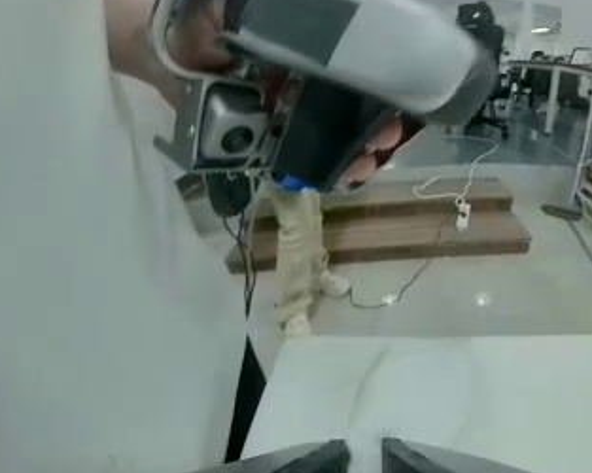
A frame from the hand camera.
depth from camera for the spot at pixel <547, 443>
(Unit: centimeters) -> 8.2 cm
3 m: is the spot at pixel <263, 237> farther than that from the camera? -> No
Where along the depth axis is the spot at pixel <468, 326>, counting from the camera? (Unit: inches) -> 39.4 in
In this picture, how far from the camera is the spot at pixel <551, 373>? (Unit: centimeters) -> 11.1 cm
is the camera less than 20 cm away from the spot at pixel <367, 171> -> Yes
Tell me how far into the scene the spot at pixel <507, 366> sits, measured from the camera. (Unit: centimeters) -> 12.7 cm
